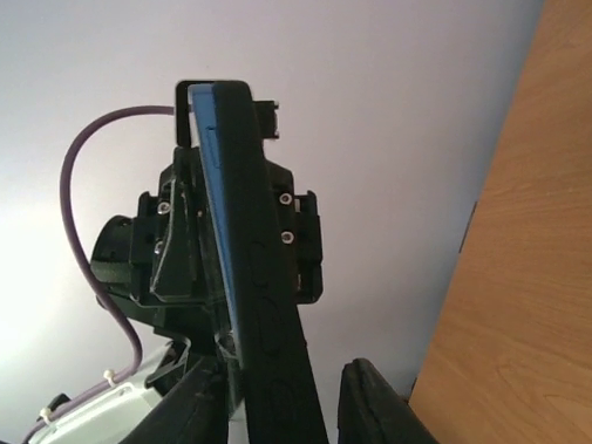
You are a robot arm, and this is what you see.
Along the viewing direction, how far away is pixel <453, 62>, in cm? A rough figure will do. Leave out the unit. 74
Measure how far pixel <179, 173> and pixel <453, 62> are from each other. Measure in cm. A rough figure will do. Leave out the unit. 67
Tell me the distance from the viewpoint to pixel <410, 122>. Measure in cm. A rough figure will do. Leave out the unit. 74
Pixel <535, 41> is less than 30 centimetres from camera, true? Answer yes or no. no
